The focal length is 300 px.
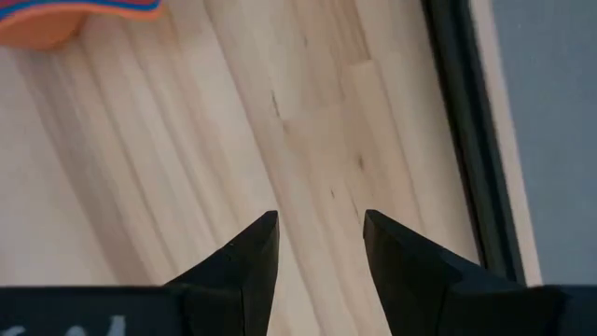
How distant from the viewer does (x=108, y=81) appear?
210mm

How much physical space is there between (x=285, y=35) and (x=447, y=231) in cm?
18.1

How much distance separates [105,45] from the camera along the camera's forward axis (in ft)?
0.674

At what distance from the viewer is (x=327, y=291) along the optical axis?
0.237m

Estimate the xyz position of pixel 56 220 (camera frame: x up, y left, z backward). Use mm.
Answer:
(-38, 185, -232)

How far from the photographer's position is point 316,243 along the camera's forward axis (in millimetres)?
229

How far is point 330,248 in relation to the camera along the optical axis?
0.753 ft

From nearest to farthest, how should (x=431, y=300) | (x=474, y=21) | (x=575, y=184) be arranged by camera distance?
1. (x=431, y=300)
2. (x=474, y=21)
3. (x=575, y=184)

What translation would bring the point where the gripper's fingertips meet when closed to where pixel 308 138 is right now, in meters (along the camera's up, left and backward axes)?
(0.042, 0.002, -0.105)

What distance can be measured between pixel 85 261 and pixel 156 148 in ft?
0.365

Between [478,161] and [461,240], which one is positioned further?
[461,240]

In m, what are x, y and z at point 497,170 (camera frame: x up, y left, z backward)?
(0.001, -0.133, -0.199)

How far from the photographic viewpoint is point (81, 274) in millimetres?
240

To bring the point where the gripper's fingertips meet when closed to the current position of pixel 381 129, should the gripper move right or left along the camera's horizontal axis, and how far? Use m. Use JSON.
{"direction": "right", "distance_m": 0.049}

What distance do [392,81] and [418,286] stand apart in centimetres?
16.4

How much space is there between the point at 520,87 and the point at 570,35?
4.3cm

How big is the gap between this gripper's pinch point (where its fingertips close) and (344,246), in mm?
128

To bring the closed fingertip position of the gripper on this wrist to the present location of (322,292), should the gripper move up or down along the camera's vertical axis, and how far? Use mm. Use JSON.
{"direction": "down", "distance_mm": 76}

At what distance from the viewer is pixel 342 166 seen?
0.217 meters

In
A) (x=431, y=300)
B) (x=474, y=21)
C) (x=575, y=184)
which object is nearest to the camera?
(x=431, y=300)

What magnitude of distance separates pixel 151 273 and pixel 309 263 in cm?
12.5

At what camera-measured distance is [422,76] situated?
0.203m

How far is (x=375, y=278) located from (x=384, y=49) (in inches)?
6.24

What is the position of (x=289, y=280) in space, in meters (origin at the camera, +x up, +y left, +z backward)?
(-0.084, 0.005, -0.236)

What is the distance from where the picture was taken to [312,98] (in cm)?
20.8

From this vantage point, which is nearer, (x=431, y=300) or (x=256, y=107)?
(x=431, y=300)

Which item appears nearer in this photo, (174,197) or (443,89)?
(443,89)
